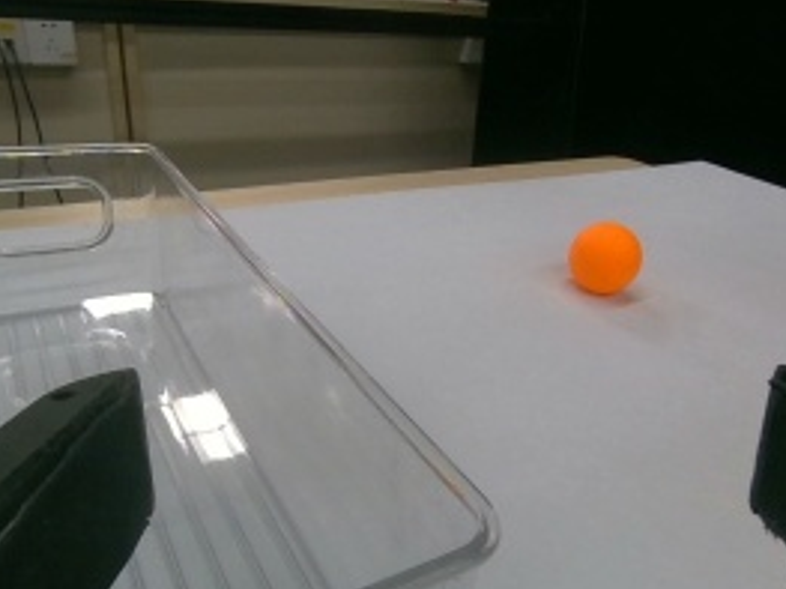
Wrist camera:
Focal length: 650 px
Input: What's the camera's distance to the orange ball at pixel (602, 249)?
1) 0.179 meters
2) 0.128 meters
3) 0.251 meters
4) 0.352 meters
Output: 4)
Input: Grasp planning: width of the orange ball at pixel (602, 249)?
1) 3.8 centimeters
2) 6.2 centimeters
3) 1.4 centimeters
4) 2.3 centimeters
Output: 1)
